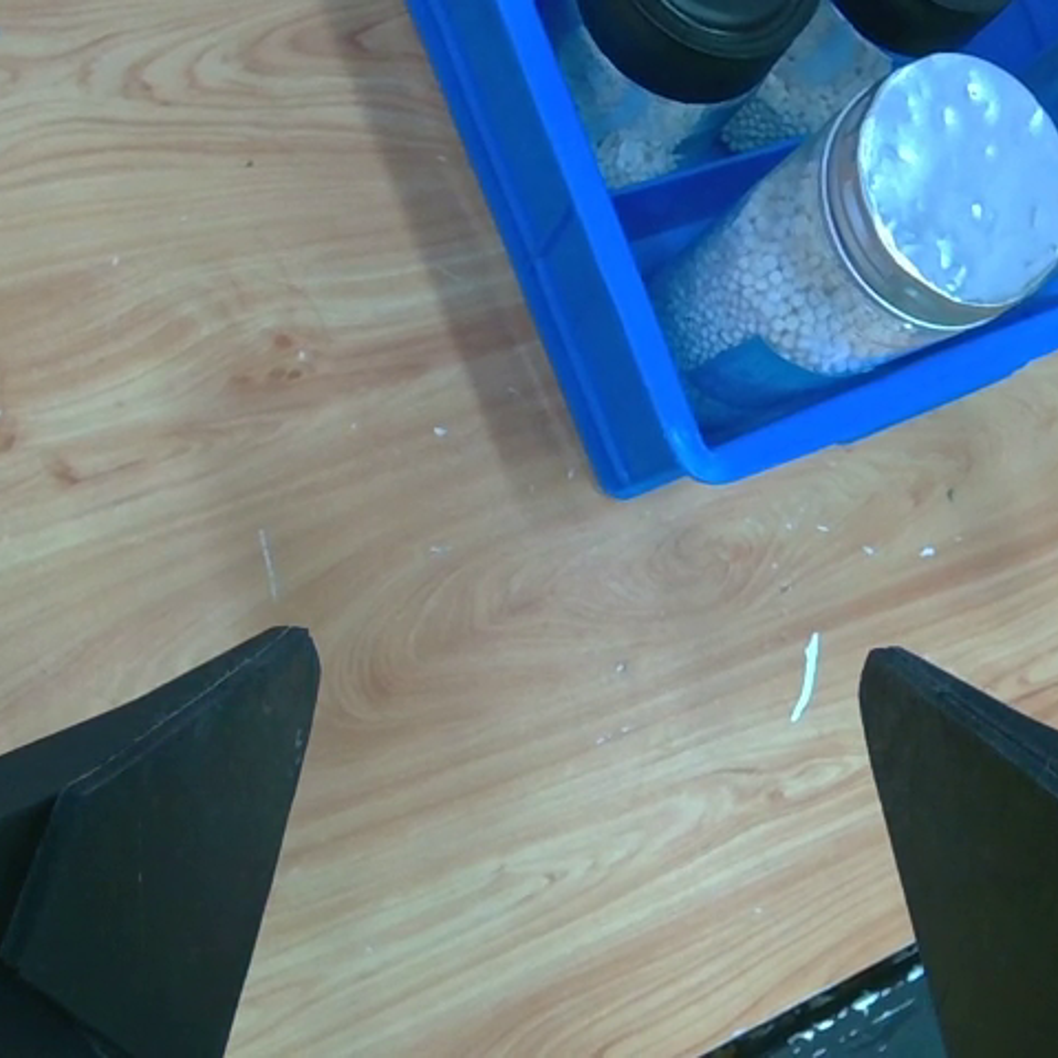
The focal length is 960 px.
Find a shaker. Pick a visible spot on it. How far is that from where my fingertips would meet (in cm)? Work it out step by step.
Where the fingertips would meet: at (583, 658), depth ≈ 14.9 cm
Shaker: at (891, 236), depth ≈ 19.6 cm
Forward = object depth − fingertip depth = 19.6 − 14.9 = 4.7 cm
Right of the fingertips ≈ 6.3 cm
Down from the fingertips ≈ -8.1 cm
Total distance = √(forward² + right² + down²) = √(4.7² + 6.3² + (-8.1)²) = 11.3 cm
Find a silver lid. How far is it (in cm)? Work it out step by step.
Pixel: (951, 203)
Opposite edges: (872, 91), (1028, 291)
Span in pixels = √((1028 − 872)² + (291 − 91)²) = 254 px
Physical span ≈ 5.4 cm
Depth = focal length × physical span ÷ span in pixels = 960 × 5.4 ÷ 254 = 20.4 cm
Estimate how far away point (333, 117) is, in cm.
32.2
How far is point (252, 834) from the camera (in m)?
0.123
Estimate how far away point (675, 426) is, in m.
0.255
